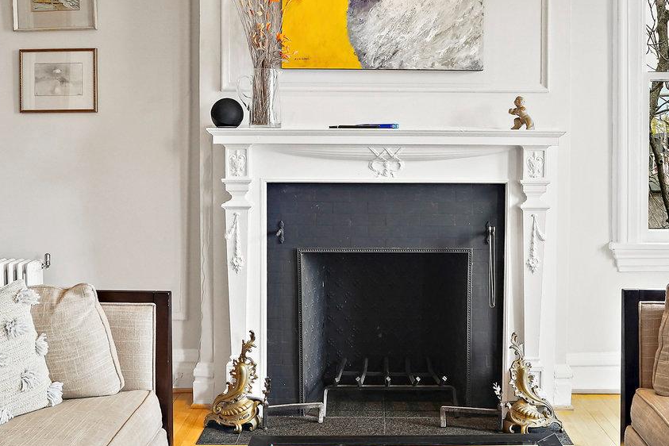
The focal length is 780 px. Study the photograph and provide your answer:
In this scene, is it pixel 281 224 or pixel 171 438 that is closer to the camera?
pixel 171 438

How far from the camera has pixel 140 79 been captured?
11.8 feet

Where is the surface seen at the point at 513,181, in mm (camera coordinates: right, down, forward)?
(773, -183, 3305)

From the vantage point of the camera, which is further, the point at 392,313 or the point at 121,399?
the point at 392,313

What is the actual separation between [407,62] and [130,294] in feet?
5.01

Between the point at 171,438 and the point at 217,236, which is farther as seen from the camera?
the point at 217,236

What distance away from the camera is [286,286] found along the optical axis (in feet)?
11.2

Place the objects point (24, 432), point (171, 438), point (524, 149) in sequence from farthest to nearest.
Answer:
point (524, 149) → point (171, 438) → point (24, 432)

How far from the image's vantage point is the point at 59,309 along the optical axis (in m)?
2.42

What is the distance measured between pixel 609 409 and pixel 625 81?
57.3 inches

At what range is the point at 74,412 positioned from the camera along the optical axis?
7.44ft

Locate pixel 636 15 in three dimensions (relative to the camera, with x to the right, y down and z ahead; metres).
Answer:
(1.40, -0.96, 3.45)

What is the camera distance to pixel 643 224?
356 cm

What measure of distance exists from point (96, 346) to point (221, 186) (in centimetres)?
120

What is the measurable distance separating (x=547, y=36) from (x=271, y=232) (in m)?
1.48

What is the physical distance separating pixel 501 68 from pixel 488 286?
952mm

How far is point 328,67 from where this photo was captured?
3.36 m

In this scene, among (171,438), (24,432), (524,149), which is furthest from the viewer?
(524,149)

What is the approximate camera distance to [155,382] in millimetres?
2574

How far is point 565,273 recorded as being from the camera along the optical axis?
3508 millimetres

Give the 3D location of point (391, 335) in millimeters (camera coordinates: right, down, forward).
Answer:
(273, 508, 3673)

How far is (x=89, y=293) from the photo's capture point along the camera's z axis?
8.17ft

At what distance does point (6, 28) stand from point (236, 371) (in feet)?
6.22
